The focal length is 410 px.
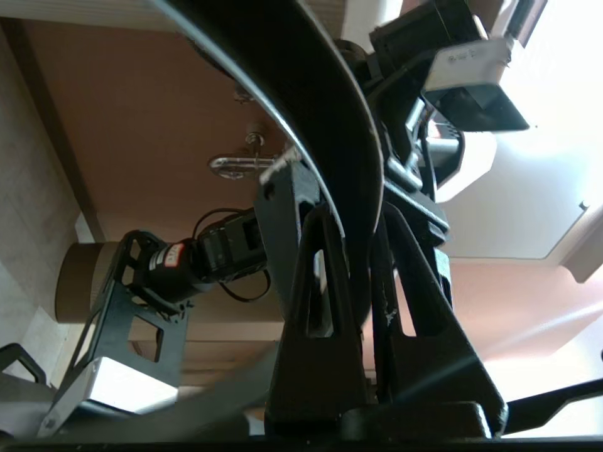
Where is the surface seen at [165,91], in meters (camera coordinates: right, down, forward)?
(-0.367, -0.361, 1.110)

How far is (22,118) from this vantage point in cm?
105.5

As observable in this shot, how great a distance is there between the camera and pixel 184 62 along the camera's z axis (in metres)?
1.06

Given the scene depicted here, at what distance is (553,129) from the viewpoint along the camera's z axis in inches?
49.55

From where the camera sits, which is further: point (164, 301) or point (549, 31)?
point (549, 31)

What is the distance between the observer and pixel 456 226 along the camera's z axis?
1.55 metres

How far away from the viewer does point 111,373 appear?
0.49 m

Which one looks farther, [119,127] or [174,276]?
[119,127]

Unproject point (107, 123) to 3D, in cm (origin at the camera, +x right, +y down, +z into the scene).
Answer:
(-55.1, -28.9, 117.0)

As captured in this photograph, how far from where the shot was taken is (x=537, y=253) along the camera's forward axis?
1705 millimetres

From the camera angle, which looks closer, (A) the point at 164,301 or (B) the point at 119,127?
(A) the point at 164,301

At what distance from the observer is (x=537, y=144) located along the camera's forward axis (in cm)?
129.7

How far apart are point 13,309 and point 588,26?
5.344 feet

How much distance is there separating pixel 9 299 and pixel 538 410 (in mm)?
1158

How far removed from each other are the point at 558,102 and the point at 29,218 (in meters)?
1.52

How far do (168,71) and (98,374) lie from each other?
835 millimetres

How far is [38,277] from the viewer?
1.15 meters
